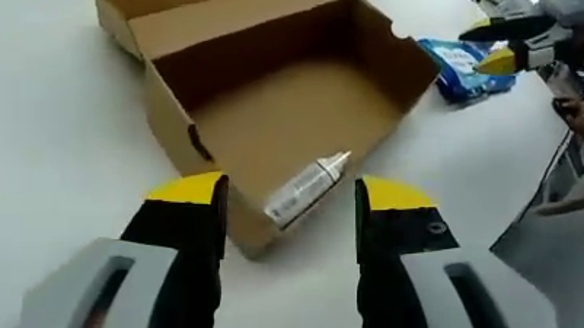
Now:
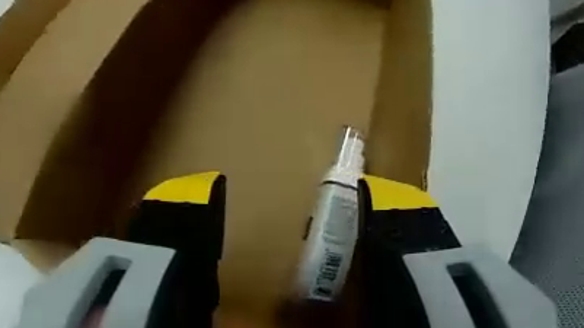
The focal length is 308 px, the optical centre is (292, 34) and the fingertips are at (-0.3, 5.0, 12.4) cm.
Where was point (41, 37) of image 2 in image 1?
[179, 7]
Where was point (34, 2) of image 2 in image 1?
out of view
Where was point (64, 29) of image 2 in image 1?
[196, 11]
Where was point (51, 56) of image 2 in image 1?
[183, 18]
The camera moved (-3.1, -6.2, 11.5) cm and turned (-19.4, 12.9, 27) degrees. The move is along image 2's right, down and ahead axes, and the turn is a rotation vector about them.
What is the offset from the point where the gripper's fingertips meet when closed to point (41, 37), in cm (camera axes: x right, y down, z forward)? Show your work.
Match in image 1: (179, 7)
Lens distortion: large, but it has little effect on this depth
Without the rotation = (179, 7) rotated by (19.4, -12.9, -27) degrees = (56, -26)
Parallax in y = -26 − 37 = -63 px
Pixels from centre = -26 − 34 = -60 px
Depth = (focal length × move down − pixels from centre × move ahead) / parallax = (308 × (-6.2) − (-60) × 11.5) / (-63) = (-1909.6 − (-690)) / (-63) = -1219.6 / (-63) = 19.4 cm
Right of the camera ≈ -21.0 cm
Down from the camera ≈ 0.2 cm
From the fingertips = (right, down, depth) − fingertips = (-21.0, 0.2, 19.4) − (-0.3, 5.0, 12.4) = (-20.7, -4.8, 7.0) cm
Would closing now pinch that exact spot? no
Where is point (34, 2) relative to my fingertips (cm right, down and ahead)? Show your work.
Match in image 1: out of view, so can't triangulate
Depth ≈ 19.2 cm
Right of the camera ≈ -21.9 cm
Down from the camera ≈ -2.8 cm
From the fingertips = (right, down, depth) − fingertips = (-21.9, -2.8, 19.2) − (-0.3, 5.0, 12.4) = (-21.6, -7.8, 6.8) cm
Would closing now pinch that exact spot? no
